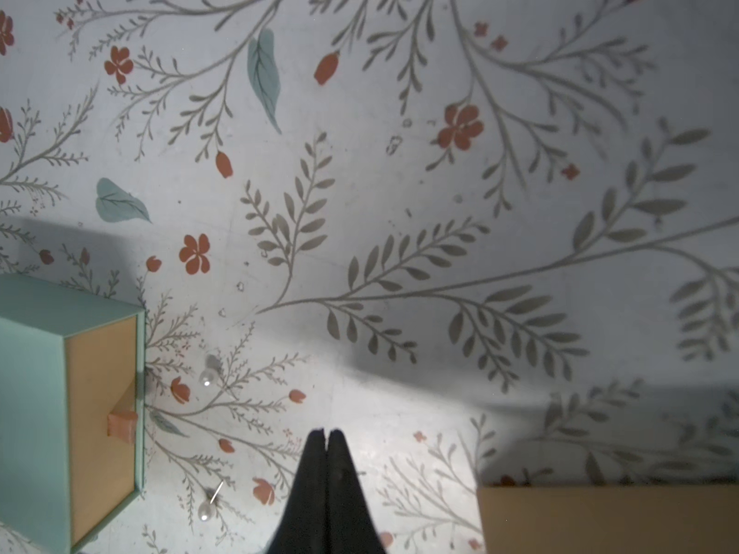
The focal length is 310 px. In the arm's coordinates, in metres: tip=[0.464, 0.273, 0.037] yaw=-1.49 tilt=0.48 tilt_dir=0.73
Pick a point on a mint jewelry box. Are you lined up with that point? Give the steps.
Mint jewelry box: pixel (34, 349)
Going straight down, the gripper lands at: (351, 409)
Error right in the picture ≈ -0.111 m
Error up in the picture ≈ 0.022 m
Picture right, in the arm's axes = (cos(yaw), sin(yaw)) = (cos(-1.49), sin(-1.49)) = (0.081, -0.997)
Picture up, in the arm's axes = (-sin(yaw), cos(yaw)) = (0.997, 0.081)
Move = error right × picture right + error up × picture up = -0.111 × (0.081, -0.997) + 0.022 × (0.997, 0.081) = (0.013, 0.112) m
Goal = tip + move = (0.464, 0.273) + (0.013, 0.112) = (0.477, 0.385) m
Length of the move = √(0.013² + 0.112²) = 0.113 m
Lined up (within 0.02 m)? 0.113 ≥ 0.02, so no
